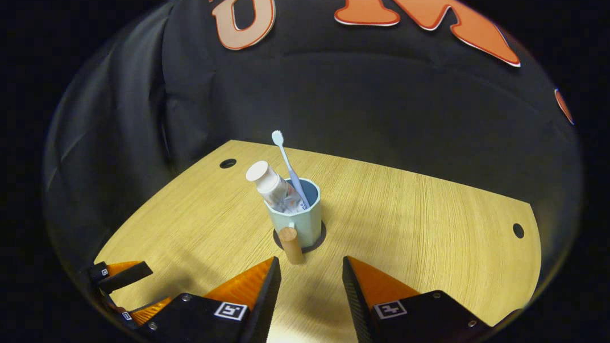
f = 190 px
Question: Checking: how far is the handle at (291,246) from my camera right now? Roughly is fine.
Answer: About 20 centimetres.

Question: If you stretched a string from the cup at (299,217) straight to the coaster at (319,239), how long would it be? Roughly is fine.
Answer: About 10 centimetres.

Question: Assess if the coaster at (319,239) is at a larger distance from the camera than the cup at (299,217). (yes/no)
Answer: Yes.

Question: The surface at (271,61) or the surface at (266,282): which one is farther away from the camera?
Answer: The surface at (271,61).

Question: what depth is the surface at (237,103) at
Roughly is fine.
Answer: About 52 centimetres.

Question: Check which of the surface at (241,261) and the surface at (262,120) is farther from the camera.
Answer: The surface at (262,120).

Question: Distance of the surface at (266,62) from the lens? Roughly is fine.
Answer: About 38 centimetres.

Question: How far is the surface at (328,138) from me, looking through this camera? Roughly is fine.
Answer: About 46 centimetres.

